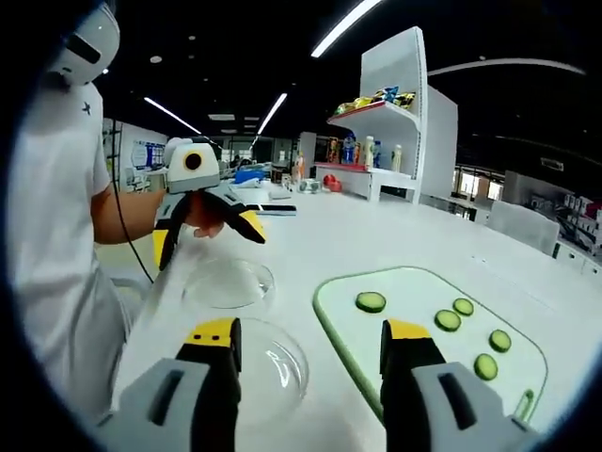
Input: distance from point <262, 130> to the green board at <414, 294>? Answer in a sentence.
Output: Going straight from point <262, 130> to the green board at <414, 294> covers 669.0 centimetres.
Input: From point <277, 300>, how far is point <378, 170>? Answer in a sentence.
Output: The distance separating point <277, 300> and point <378, 170> is roughly 86.8 centimetres.
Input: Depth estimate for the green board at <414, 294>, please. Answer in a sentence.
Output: The distance between the lens and the green board at <414, 294> is 21.4 centimetres.
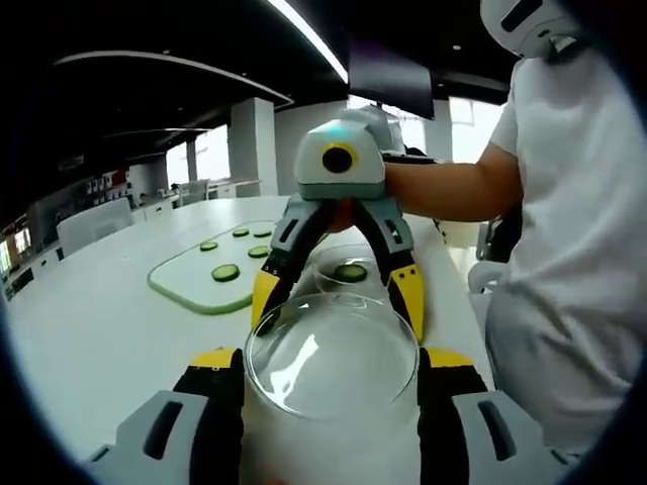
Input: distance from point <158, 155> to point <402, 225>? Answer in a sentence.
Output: Going straight from point <158, 155> to point <402, 225> covers 773.3 centimetres.
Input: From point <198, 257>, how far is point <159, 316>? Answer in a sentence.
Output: The distance separating point <198, 257> and point <159, 316> is roughly 14.2 centimetres.
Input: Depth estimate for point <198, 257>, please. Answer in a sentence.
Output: The distance between the lens and point <198, 257> is 27.9 centimetres.
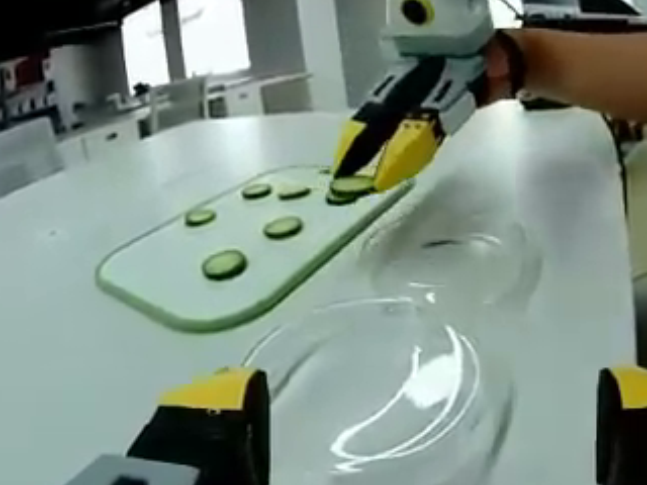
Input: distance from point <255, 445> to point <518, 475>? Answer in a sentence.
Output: Going straight from point <255, 445> to point <518, 475> covers 9.1 centimetres.
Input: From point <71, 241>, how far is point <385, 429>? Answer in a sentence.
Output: The distance separating point <71, 241> and point <385, 429> is roughly 42.5 centimetres.
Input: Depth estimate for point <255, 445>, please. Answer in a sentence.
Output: The distance between the lens and point <255, 445> is 9.2 centimetres.
